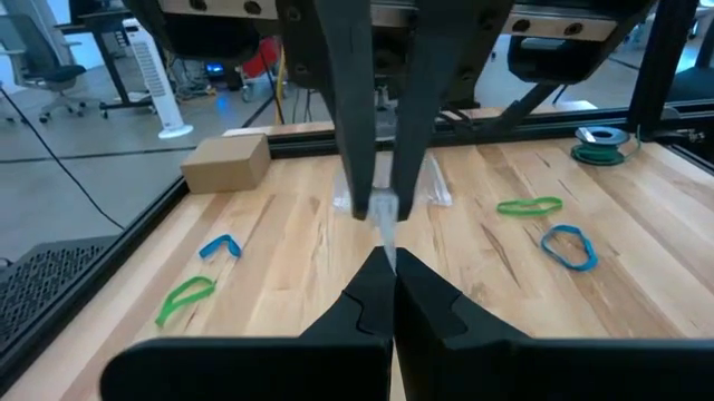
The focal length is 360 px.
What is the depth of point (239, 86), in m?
3.899
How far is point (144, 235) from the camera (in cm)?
46.0
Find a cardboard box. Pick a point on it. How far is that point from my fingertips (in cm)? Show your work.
Where the fingertips would meet: pixel (393, 267), depth: about 11.0 cm
Cardboard box: pixel (227, 162), depth: about 52.7 cm
Ahead = object depth - fingertip depth = 52.7 - 11.0 = 41.7 cm
Right of the fingertips: about -20.4 cm
Down from the fingertips: about -8.0 cm
Total distance = sqrt(ahead^2 + right^2 + down^2) = sqrt(41.7^2 + (-20.4)^2 + (-8.0)^2) = 47.1 cm
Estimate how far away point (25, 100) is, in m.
3.816
